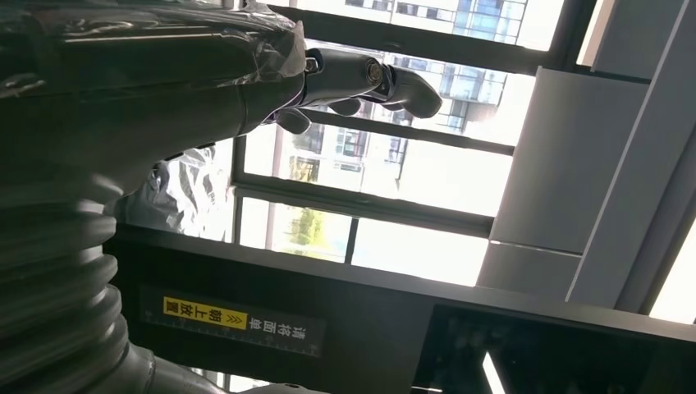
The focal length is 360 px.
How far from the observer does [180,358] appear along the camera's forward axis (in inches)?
15.25
